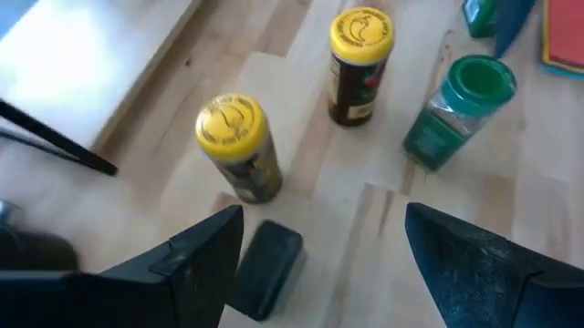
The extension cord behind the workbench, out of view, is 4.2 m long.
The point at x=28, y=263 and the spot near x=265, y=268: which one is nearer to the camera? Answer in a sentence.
Of the point at x=28, y=263 and the spot near x=265, y=268, the shallower in depth is the spot near x=265, y=268.

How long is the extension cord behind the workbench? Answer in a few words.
4.2 m

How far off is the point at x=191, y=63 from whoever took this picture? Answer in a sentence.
From the viewpoint of this photo, the point at x=191, y=63 is 368 mm away.

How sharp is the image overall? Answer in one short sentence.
The image is somewhat soft and blurry.

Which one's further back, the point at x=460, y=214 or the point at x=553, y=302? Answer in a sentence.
Of the point at x=460, y=214 and the point at x=553, y=302, the one with the larger depth is the point at x=460, y=214.

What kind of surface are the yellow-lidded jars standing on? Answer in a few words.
A light wooden surface

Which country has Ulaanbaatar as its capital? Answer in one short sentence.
Ulaanbaatar is the capital of Mongolia.

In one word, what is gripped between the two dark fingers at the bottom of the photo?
Nothing

